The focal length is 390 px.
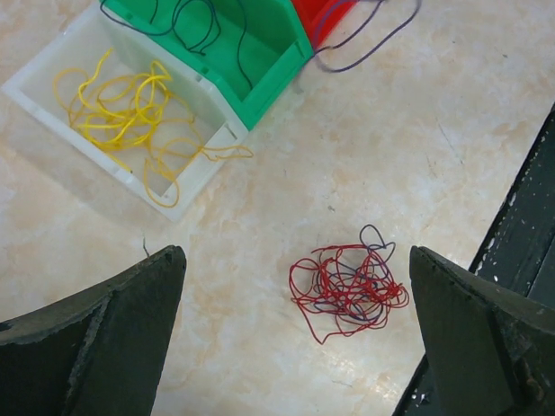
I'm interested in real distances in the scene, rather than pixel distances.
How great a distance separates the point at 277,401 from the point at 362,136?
0.30 metres

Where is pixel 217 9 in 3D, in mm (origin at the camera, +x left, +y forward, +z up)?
(71, 459, 235)

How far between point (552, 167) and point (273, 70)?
0.36 meters

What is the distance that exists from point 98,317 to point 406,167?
1.343 ft

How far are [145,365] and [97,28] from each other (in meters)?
0.36

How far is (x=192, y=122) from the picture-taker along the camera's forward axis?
42.5 centimetres

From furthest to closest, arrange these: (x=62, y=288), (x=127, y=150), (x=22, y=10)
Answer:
(x=22, y=10)
(x=127, y=150)
(x=62, y=288)

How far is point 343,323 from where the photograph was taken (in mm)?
400

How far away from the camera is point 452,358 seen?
0.349ft

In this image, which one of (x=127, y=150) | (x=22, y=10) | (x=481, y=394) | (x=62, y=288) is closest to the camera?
(x=481, y=394)

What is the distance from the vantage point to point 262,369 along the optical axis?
38.4 centimetres

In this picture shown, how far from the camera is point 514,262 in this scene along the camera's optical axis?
0.43m

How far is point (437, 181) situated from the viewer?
0.44 meters

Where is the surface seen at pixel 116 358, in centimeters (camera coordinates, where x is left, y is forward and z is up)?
(3.9, 9.6, -3.7)

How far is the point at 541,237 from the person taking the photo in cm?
43.4

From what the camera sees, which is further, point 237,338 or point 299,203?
point 299,203

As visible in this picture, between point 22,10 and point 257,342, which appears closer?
point 257,342

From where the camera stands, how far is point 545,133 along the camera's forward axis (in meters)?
0.47

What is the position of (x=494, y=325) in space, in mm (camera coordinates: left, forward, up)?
(-48, 84, -26)

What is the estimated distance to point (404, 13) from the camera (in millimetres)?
491

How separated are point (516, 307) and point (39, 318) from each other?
0.10 m

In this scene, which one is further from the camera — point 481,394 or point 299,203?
point 299,203

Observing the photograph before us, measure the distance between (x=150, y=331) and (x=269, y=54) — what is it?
406 millimetres
